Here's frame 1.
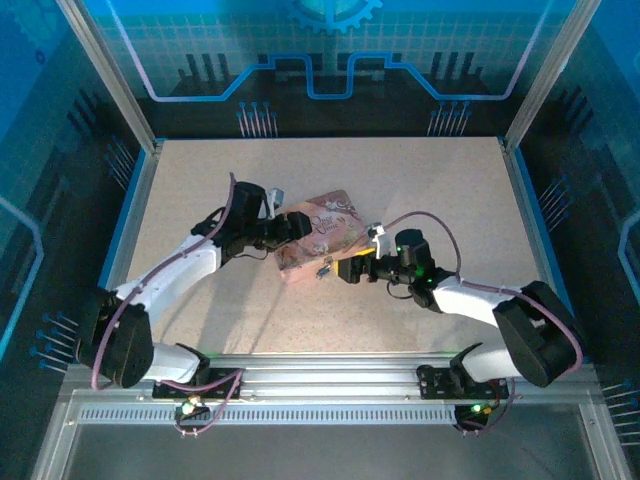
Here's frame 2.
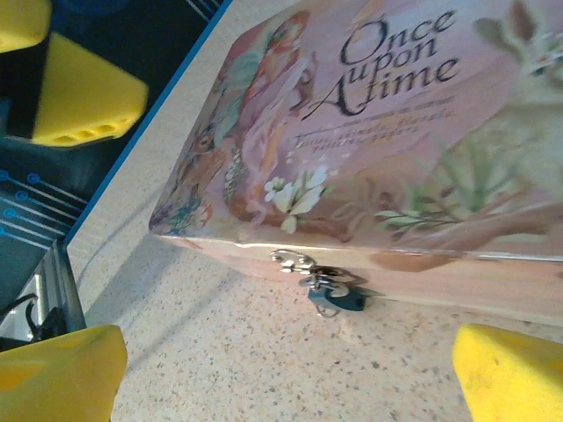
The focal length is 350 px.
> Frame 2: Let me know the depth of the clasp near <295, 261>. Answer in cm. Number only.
15.2
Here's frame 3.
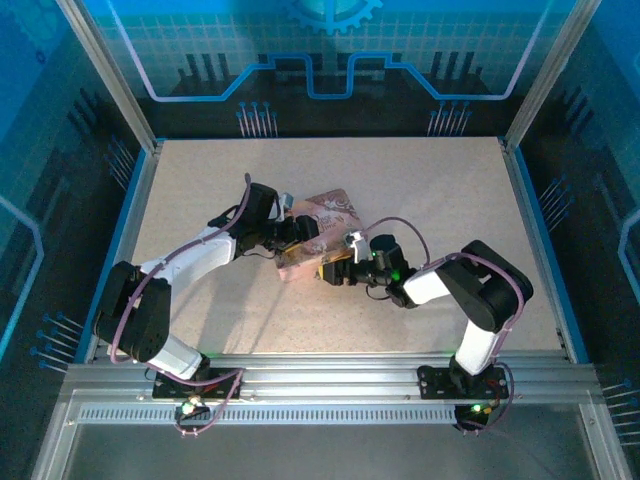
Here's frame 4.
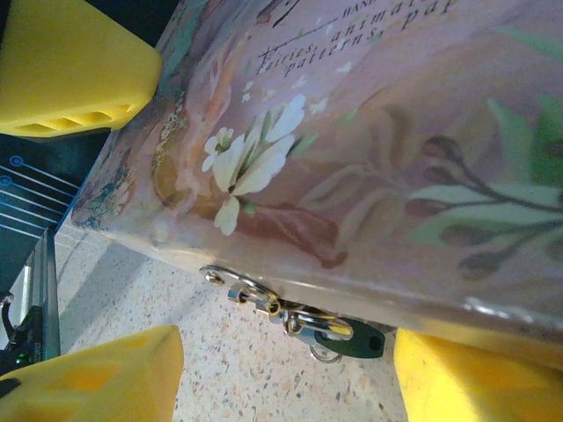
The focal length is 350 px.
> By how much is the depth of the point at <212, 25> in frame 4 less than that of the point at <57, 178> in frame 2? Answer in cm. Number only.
49.4
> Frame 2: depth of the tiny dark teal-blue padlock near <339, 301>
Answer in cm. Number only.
18.5
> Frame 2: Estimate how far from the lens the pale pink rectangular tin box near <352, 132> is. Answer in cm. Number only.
14.6
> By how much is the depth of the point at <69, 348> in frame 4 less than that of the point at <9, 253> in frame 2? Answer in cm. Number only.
29.4
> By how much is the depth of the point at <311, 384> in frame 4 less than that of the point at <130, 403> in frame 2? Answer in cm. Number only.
15.7
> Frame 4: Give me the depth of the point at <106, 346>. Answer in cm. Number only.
7.8
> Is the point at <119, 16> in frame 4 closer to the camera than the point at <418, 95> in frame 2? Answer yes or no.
No
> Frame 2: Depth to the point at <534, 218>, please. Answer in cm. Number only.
8.8
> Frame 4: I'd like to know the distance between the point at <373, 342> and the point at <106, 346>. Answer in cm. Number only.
8.3
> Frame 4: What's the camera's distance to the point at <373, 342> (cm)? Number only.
11.7
